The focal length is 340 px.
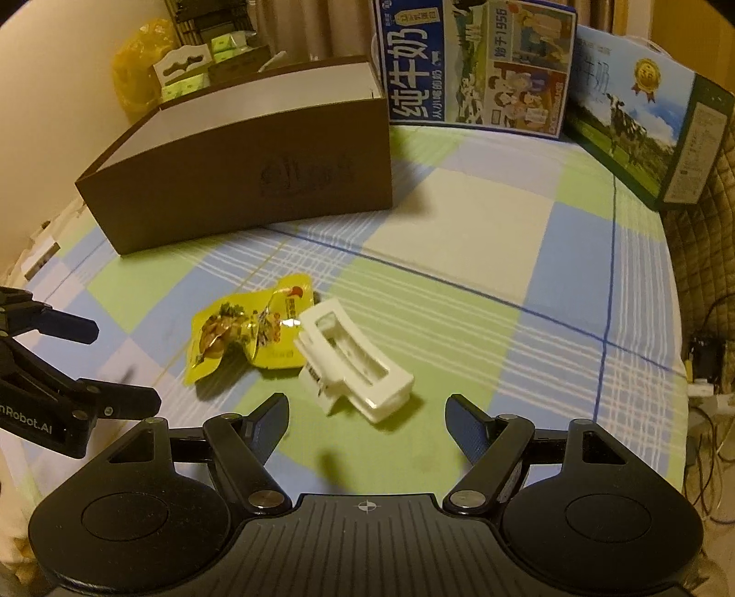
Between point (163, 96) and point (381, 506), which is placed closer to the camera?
point (381, 506)

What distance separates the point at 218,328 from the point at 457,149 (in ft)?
1.20

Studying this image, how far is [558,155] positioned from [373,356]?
16.16 inches

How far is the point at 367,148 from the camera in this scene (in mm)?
275

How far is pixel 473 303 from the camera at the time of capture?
256 millimetres

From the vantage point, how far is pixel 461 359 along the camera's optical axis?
0.23 meters

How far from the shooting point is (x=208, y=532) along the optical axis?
0.05 m

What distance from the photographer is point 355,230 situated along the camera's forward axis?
31.8 centimetres

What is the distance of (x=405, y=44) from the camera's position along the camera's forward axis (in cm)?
35.8

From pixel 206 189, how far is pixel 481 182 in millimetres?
293

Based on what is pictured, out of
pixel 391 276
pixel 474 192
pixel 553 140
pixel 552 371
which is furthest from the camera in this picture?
pixel 553 140

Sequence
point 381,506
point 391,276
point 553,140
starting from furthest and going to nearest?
point 553,140 > point 391,276 > point 381,506

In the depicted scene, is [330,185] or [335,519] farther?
[330,185]

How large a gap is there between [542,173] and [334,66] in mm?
317

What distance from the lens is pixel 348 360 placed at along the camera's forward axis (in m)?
0.22

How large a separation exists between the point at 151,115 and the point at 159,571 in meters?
0.57

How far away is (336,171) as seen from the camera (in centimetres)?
29.4

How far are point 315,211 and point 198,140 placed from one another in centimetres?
13.6

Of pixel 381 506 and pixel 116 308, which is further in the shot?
pixel 116 308

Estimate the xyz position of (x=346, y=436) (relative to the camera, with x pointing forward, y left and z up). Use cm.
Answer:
(20.1, 1.2, -7.2)

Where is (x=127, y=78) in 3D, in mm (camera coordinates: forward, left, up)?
(998, 1091, 1091)

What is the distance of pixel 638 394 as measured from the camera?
0.19 meters

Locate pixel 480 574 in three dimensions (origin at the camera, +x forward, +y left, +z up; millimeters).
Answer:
(39, -17, -39)
